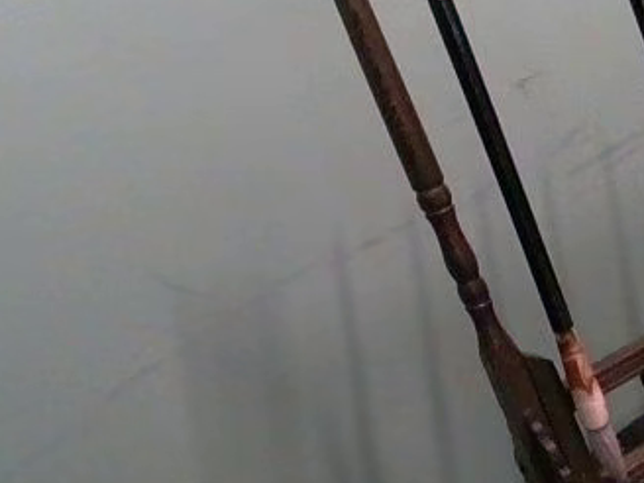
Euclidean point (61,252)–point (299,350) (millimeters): 118
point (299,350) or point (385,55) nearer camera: point (385,55)
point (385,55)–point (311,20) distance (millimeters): 140
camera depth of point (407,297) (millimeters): 389
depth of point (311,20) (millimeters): 375
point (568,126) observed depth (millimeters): 398
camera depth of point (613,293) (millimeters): 406
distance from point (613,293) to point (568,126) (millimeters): 94
